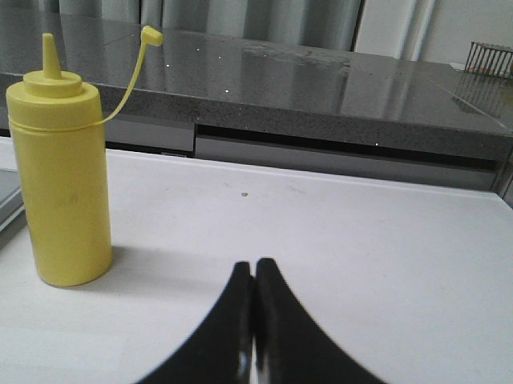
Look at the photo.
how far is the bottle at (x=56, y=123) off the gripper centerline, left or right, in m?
For the bottle at (x=56, y=123): 0.139 meters to the left.
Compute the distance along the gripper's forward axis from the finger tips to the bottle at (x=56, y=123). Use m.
Roughly 0.170 meters.
